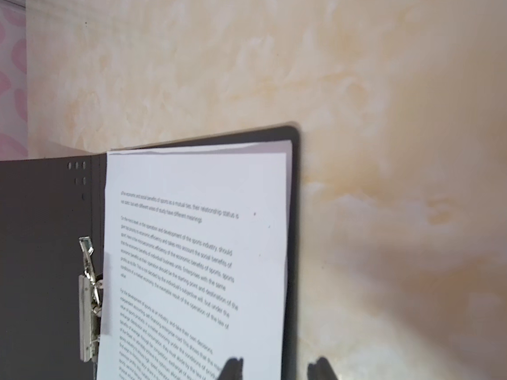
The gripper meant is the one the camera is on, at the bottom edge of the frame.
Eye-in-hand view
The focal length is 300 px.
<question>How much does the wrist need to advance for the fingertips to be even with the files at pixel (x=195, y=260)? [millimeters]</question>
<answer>The files at pixel (x=195, y=260) are 87 mm ahead.</answer>
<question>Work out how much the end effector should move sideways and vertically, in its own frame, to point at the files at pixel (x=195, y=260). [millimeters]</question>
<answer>The gripper should go 45 mm left and 23 mm down.</answer>
